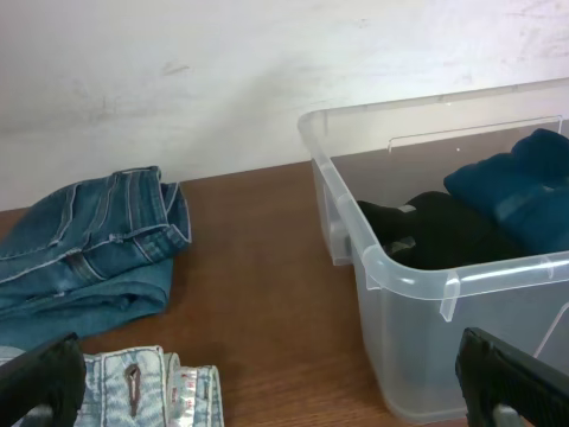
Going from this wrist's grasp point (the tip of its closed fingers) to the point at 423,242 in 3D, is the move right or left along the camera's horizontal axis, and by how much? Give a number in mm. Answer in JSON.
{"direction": "right", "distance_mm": 114}

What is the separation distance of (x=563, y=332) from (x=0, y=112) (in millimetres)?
665

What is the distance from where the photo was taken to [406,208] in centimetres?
36.1

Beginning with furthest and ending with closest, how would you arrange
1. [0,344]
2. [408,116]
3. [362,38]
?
[362,38] → [408,116] → [0,344]

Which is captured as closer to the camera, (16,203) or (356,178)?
(356,178)

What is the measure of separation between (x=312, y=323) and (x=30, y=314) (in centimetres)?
24.8

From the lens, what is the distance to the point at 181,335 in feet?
1.088

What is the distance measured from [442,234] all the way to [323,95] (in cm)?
34.4

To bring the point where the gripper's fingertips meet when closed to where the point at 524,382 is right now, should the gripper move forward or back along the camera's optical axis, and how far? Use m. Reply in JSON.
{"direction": "back", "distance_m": 0.023}

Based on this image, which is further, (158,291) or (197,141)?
(197,141)

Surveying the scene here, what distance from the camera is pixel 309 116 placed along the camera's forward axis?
0.379m

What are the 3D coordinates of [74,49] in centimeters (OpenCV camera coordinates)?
(-28.2, -22.0, 50.3)

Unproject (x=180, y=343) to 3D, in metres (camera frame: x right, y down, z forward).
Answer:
(-0.088, 0.110, 0.322)

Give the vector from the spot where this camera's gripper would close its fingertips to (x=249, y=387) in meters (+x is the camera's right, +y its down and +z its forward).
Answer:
(-0.022, 0.094, 0.186)

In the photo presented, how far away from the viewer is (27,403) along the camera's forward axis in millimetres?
72

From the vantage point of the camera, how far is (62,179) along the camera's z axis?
581 mm

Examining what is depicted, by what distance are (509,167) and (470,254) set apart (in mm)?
123

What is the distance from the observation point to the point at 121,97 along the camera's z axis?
54.0cm

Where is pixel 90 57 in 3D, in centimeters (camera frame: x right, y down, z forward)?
(-26.3, -21.1, 51.1)

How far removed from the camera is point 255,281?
0.386 metres

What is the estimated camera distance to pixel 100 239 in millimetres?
367

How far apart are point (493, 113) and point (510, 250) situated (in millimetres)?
180

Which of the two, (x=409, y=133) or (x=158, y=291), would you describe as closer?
(x=158, y=291)

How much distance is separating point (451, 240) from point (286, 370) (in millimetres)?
165

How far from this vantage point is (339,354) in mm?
301

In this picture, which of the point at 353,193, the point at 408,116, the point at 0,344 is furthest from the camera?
the point at 353,193

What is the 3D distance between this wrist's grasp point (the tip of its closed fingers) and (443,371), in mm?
163
